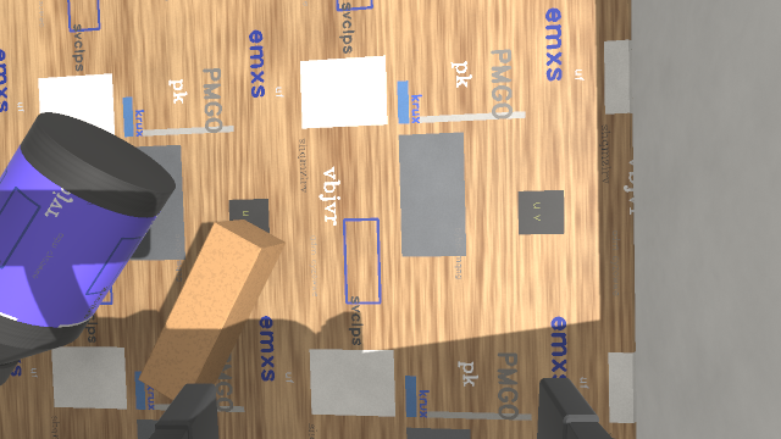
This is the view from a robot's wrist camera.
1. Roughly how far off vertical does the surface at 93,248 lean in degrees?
32
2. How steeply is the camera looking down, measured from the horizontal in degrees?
82
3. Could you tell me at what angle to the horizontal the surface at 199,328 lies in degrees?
0
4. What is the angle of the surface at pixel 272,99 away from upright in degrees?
90
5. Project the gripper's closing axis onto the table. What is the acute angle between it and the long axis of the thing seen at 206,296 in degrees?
62
